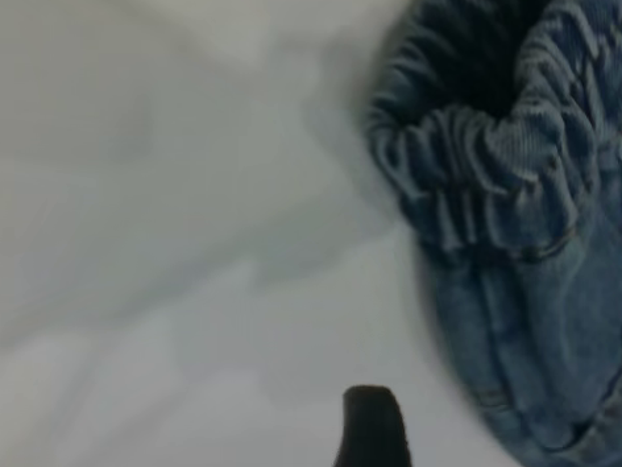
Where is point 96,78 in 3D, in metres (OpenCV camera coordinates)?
(-0.041, -0.029, 0.154)

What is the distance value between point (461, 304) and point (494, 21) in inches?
2.67

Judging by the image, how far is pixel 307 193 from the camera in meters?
0.185

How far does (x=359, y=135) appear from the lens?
18.5 centimetres

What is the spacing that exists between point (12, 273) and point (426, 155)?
0.286ft

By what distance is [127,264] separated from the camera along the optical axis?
6.74 inches

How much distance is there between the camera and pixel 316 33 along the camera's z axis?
0.562ft

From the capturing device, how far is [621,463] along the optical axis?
0.265 metres

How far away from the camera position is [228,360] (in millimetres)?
193

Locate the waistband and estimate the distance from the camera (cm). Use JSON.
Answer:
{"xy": [479, 165], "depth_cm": 16.4}

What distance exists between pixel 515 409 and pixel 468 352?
28 mm

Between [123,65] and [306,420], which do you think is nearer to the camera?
[123,65]

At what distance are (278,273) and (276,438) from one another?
0.157ft

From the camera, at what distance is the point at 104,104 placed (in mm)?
156

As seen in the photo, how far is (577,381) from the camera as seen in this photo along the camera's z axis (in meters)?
0.229

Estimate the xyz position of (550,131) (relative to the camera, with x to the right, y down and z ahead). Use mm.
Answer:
(46, -20, 161)
